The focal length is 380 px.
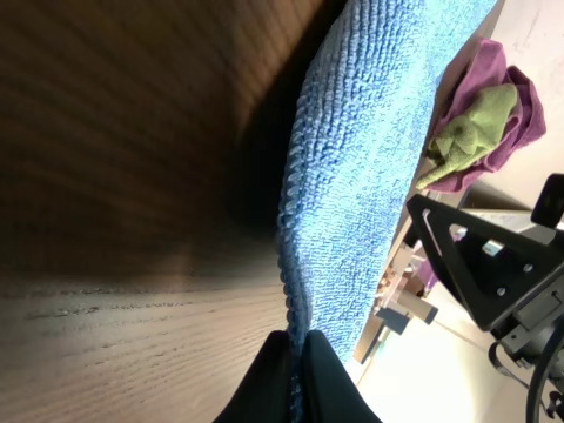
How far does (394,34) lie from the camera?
0.382ft

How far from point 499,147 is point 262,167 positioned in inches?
18.94

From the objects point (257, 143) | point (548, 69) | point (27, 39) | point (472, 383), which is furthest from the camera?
point (472, 383)

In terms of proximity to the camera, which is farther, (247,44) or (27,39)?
(247,44)

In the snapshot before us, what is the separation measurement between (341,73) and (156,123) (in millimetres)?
60

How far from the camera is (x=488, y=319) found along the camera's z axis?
0.231 m

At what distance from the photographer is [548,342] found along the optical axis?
9.61 inches

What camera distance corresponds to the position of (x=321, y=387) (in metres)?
0.064

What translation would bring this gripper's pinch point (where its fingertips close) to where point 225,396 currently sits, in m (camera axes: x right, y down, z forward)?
(-0.033, 0.072, 0.122)

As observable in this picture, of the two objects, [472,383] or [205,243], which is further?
[472,383]

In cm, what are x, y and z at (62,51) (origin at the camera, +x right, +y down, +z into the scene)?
(-2.8, -2.0, 4.9)

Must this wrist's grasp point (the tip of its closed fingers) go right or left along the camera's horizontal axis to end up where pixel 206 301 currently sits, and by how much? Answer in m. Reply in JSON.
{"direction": "left", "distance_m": 0.026}

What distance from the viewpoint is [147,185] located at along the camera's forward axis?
0.075 meters

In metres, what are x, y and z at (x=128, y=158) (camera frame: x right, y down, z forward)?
(-0.027, -0.009, 0.067)

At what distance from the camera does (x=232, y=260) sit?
0.426 ft

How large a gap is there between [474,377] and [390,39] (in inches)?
140.18

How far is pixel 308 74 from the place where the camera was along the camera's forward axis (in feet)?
0.355

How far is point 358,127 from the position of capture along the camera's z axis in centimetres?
11.9

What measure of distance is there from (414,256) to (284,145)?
1.279 m

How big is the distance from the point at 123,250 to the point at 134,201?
1.2 cm

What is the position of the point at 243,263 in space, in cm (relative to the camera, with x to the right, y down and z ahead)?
(-1.4, 1.9, 14.1)

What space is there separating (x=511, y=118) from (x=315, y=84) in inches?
18.15

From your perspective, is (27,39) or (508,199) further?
(508,199)

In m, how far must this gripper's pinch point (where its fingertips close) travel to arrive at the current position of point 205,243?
0.036

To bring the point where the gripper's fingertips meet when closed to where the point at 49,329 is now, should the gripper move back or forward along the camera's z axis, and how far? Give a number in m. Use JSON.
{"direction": "back", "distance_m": 0.024}

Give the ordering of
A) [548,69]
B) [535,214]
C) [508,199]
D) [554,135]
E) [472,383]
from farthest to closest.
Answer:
[472,383], [508,199], [554,135], [548,69], [535,214]

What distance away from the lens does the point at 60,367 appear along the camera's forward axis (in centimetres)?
7.9
